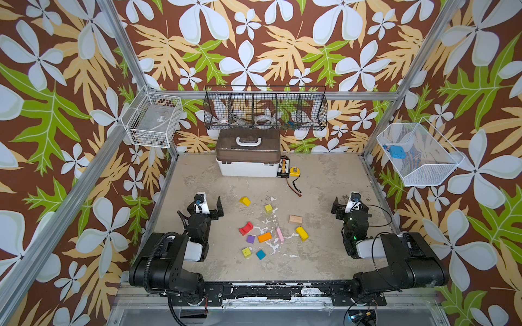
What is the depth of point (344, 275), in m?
0.81
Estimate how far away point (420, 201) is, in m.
0.83
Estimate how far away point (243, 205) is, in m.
1.00
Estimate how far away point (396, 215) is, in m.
1.00
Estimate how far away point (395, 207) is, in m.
1.00
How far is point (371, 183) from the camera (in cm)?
112.4
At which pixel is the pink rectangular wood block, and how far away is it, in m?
(280, 238), 0.876 m
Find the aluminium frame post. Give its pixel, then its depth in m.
(407, 87), 0.905 m
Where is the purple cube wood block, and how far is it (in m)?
(251, 239), 0.898 m
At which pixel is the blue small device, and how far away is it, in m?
(398, 151), 0.875 m
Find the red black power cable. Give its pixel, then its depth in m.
(297, 190), 1.056 m
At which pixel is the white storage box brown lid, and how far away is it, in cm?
(245, 152), 96.0 cm
